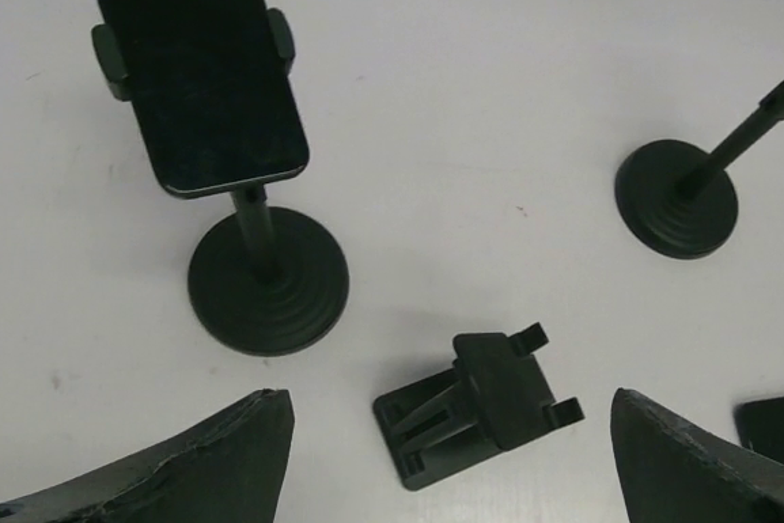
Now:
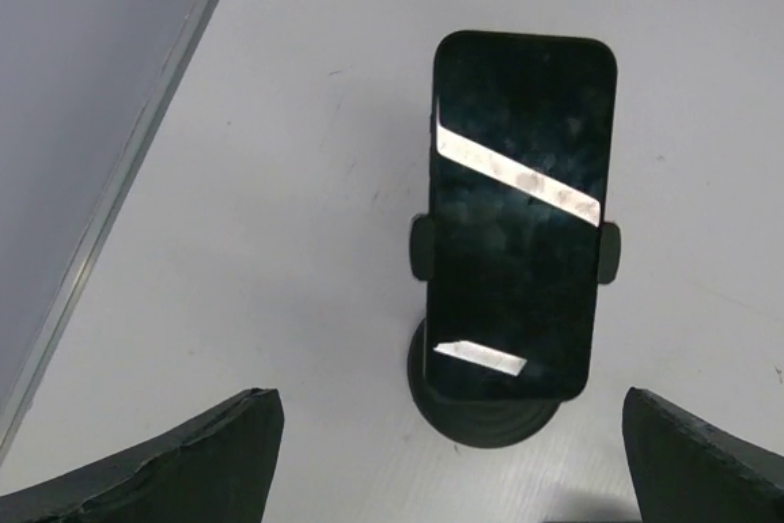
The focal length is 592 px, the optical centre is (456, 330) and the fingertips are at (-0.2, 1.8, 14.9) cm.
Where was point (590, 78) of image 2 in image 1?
out of view
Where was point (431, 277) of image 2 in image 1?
[128, 78]
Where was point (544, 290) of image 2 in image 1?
[236, 77]
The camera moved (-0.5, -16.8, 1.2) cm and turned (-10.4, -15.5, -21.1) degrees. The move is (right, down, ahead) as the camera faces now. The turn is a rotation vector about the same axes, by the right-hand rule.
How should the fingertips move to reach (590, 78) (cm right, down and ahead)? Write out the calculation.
In image 1: out of view, so can't triangulate
Depth ≈ 22.6 cm
Right of the camera = (x − centre x) × depth ÷ focal length = (590 − 456) × 22.6 ÷ 592 = 5.1 cm
Down from the camera = (y − centre y) × depth ÷ focal length = (78 − 330) × 22.6 ÷ 592 = -9.6 cm
From the fingertips = (right, down, depth) − fingertips = (5.1, -9.6, 22.6) − (-0.2, 1.8, 14.9) = (5.3, -11.4, 7.7) cm
Between the fingers? no
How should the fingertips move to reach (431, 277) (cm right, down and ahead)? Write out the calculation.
In image 1: (128, 78)
Lens distortion: small
With the camera's turn undone = (128, 78) rotated by (10.4, 15.5, 21.1) degrees = (417, -109)
Disparity in y = -109 − 277 = -386 px
Pixels from centre = -109 − 330 = -439 px
Depth = (focal length × move down − pixels from centre × move ahead) ÷ disparity = (592 × (-16.8) − (-439) × 1.2) ÷ (-386) = (-9945.6 − (-526.8)) ÷ (-386) = -9418.8 ÷ (-386) = 24.4 cm
Right of the camera = (x − centre x) × depth ÷ focal length = (431 − 456) × 24.4 ÷ 592 = -1.0 cm
Down from the camera = (y − centre y) × depth ÷ focal length = (277 − 330) × 24.4 ÷ 592 = -2.2 cm
From the fingertips = (right, down, depth) − fingertips = (-1.0, -2.2, 24.4) − (-0.2, 1.8, 14.9) = (-0.8, -4.0, 9.5) cm
Between the fingers? no
